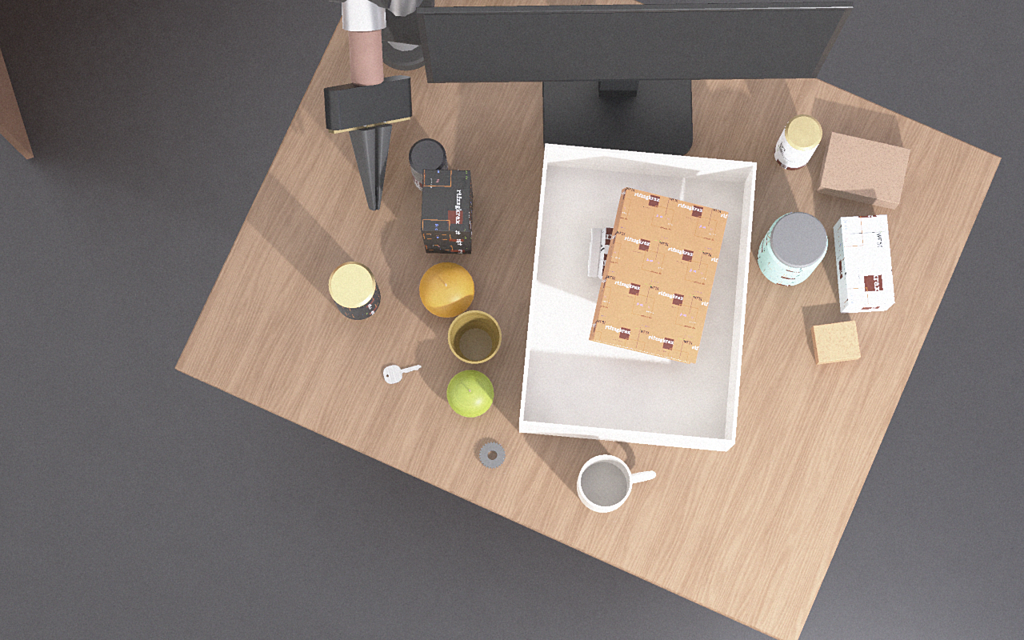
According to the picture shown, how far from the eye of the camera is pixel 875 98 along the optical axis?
402.7 cm

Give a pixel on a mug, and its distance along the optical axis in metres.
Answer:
(607,482), 3.045 metres

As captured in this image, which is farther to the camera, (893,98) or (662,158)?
(893,98)

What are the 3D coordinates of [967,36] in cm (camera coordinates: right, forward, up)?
(86.9, 404.5, 54.1)

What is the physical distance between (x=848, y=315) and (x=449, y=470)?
62.2cm

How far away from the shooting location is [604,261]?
118.90 inches

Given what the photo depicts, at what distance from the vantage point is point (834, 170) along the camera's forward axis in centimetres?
307.4

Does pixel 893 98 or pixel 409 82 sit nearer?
pixel 409 82

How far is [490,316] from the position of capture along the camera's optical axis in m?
3.00

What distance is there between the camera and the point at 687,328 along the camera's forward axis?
9.787 feet

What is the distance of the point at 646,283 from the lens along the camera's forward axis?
297.7 centimetres

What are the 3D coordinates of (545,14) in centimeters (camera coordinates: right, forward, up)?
(4.2, 267.0, 38.5)

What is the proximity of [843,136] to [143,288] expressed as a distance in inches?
58.65

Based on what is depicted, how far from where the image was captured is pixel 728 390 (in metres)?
3.06

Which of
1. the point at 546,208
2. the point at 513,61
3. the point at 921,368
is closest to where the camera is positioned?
the point at 513,61

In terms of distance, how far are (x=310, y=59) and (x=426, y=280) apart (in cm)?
113.2

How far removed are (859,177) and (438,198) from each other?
62.3cm

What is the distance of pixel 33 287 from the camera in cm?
397.7
